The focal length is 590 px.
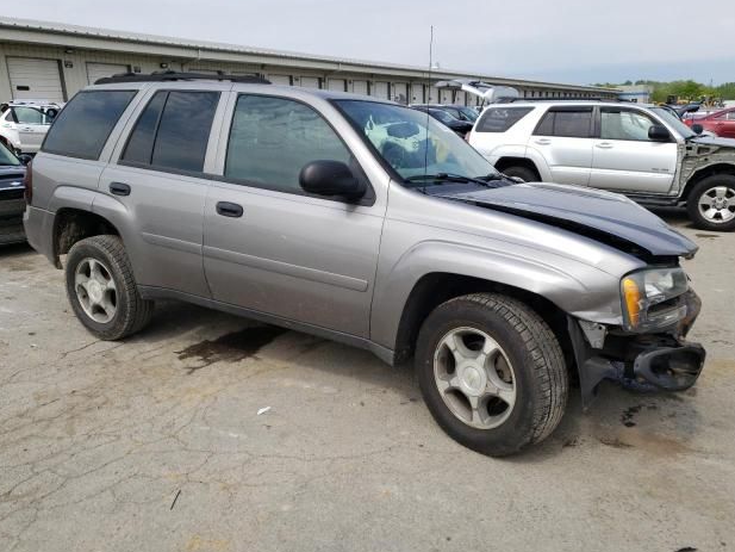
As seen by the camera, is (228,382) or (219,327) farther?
(219,327)

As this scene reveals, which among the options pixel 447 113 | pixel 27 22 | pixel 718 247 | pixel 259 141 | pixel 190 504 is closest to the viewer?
pixel 190 504

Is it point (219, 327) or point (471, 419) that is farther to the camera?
point (219, 327)

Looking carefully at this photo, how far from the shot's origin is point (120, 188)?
3.96 meters

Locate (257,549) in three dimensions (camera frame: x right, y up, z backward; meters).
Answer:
(-0.42, -1.06, -2.27)

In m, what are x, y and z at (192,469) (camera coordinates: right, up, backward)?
(-0.83, -0.91, -2.77)

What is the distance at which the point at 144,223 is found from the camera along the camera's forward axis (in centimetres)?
386

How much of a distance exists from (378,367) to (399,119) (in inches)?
63.8

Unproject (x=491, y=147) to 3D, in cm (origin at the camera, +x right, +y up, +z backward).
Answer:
(195, 203, -919)

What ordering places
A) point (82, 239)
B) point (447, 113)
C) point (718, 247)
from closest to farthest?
1. point (82, 239)
2. point (718, 247)
3. point (447, 113)

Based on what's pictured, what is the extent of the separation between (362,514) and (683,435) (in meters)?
1.79

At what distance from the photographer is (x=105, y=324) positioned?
427 centimetres

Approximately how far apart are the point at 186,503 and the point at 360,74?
34934 mm

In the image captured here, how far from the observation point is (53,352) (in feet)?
13.6

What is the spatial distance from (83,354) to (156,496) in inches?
74.5

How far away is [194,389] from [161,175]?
1.39m

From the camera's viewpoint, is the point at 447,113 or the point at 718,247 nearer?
the point at 718,247

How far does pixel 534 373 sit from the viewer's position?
8.62 feet

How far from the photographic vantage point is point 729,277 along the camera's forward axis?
5.99m

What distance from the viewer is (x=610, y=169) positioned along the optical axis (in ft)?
27.9

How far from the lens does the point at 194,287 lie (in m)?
3.80

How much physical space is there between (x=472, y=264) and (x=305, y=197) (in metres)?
1.05

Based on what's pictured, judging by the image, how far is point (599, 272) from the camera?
2547 millimetres
